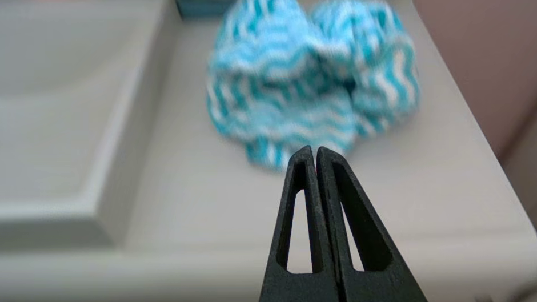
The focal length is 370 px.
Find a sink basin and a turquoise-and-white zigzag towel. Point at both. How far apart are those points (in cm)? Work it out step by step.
Sink basin: pixel (45, 68), depth ≈ 50.2 cm
Turquoise-and-white zigzag towel: pixel (311, 85), depth ≈ 37.5 cm
Gap in the image plane ≈ 36.6 cm
Depth gap = 50.2 - 37.5 = 12.7 cm
Straight-line distance = sqrt(gap in the image plane^2 + depth gap^2) = sqrt(36.6^2 + 12.7^2) = 38.7 cm
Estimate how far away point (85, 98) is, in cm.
51.6
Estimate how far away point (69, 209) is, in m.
0.308
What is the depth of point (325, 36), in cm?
35.7
